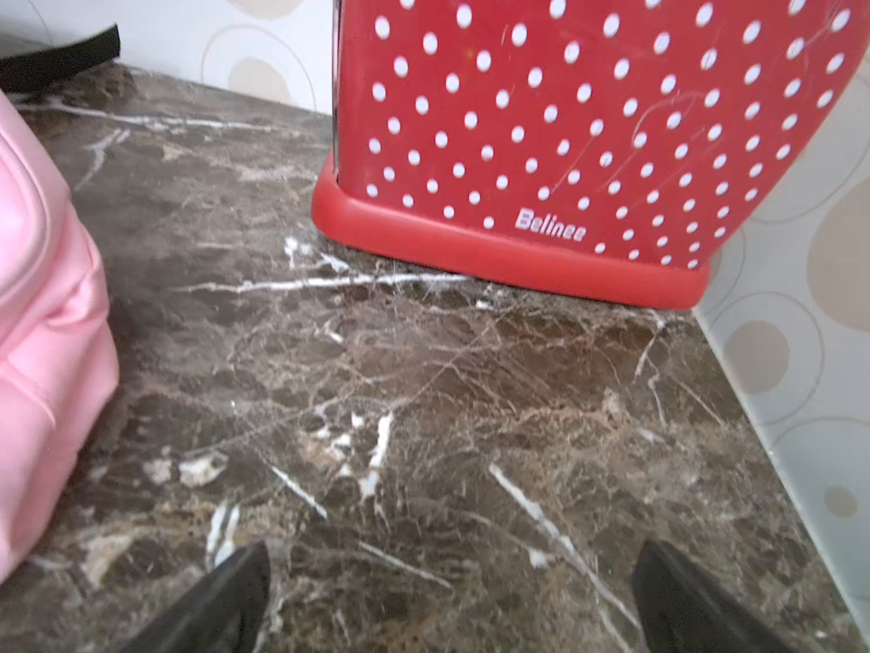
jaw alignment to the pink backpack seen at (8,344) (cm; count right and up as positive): (-15.3, +2.9)
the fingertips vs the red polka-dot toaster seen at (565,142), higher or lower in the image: lower
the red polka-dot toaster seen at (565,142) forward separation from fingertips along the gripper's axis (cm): 16.2
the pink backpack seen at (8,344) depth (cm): 13.2
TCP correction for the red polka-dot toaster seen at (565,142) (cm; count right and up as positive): (+5.7, +8.5)
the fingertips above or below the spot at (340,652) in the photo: above
